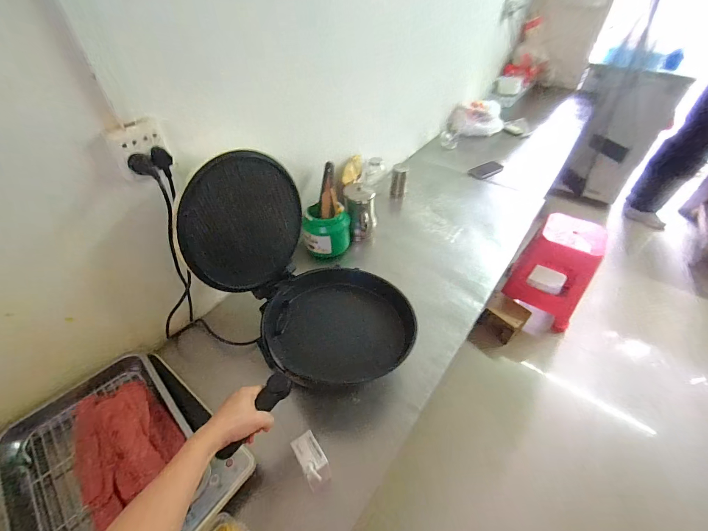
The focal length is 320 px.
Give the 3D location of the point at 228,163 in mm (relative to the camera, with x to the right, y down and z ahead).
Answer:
(-257, -208, 649)

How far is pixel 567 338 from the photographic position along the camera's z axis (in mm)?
1794

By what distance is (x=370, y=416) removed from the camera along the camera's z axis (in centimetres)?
69.6

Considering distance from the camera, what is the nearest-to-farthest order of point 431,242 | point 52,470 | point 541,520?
1. point 52,470
2. point 431,242
3. point 541,520

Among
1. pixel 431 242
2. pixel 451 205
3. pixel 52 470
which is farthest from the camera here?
pixel 451 205

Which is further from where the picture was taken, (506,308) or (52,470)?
(506,308)

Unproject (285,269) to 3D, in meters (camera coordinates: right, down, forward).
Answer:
(-0.177, 0.009, 0.824)

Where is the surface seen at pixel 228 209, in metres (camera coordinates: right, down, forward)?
(-0.269, -0.120, 0.678)

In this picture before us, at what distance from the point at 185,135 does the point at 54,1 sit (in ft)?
0.82

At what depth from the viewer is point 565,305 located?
70.97 inches

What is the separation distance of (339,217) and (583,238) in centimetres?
136.1

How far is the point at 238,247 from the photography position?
0.72m

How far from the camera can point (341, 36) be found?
109.1cm

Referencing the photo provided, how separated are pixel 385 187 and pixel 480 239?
0.45 metres

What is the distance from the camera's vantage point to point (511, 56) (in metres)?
2.13

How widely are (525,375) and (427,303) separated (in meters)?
1.12

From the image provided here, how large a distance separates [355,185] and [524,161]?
983 millimetres

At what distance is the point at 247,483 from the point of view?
1.901 feet

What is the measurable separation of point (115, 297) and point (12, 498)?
0.35 m

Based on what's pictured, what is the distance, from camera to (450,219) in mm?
1165

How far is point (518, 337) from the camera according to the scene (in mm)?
1781

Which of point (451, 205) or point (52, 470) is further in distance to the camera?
point (451, 205)

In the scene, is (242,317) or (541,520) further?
(541,520)
